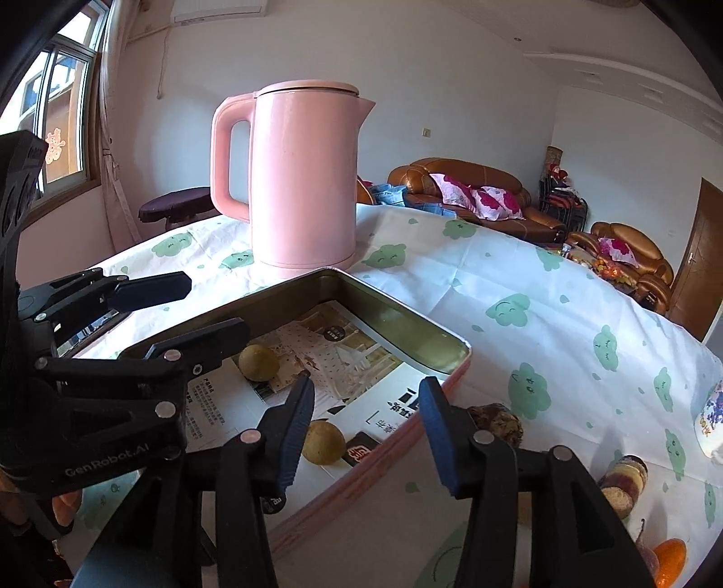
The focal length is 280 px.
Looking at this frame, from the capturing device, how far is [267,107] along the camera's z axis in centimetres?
22.2

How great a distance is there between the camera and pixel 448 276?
1.106 feet

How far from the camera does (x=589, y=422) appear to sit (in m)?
0.168

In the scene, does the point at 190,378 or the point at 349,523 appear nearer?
the point at 190,378

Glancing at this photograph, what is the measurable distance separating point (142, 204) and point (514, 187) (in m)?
3.939

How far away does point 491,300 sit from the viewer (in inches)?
12.20

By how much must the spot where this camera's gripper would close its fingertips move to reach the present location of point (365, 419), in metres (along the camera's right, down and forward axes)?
(-0.001, 0.034, 0.042)

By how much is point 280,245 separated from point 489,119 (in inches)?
139.43

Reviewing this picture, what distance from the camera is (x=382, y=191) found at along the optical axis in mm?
1366

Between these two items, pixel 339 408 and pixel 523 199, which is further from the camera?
pixel 523 199

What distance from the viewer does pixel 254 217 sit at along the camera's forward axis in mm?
305

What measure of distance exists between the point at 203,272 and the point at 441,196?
2.304 m

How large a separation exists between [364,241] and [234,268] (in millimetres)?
187

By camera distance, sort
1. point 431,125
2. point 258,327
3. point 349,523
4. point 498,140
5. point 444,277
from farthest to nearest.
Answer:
point 498,140
point 431,125
point 444,277
point 258,327
point 349,523

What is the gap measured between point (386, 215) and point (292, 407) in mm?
359

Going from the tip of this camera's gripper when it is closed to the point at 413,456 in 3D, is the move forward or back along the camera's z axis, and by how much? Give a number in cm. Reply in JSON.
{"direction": "forward", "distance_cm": 2.4}

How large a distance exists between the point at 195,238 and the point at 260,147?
0.626ft

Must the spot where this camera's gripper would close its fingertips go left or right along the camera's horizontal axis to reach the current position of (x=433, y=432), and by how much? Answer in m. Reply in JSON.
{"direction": "right", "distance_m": 0.024}

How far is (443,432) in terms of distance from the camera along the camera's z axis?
82 mm

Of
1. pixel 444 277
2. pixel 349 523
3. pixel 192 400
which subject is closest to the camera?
pixel 349 523

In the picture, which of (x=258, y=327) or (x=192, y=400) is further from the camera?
(x=258, y=327)

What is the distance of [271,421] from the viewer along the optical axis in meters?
0.085

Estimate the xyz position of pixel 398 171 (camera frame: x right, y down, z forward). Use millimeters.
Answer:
(322, -1328, 2389)

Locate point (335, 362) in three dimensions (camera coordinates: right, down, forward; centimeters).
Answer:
(-2.3, 4.0, 21.4)

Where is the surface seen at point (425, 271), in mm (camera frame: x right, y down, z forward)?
(78, -51, 347)

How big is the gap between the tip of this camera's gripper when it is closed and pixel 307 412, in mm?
34

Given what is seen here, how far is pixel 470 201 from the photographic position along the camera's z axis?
2.185m
